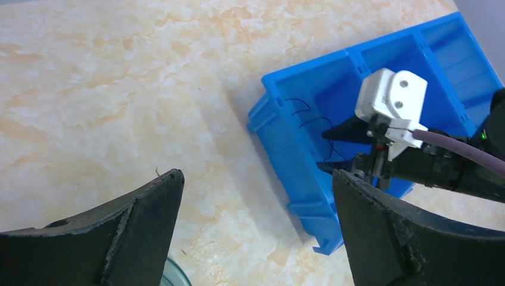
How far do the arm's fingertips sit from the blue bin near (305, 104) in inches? about 12.2 inches
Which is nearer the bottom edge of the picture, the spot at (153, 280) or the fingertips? the spot at (153, 280)
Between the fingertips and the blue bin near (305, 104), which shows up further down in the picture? the fingertips
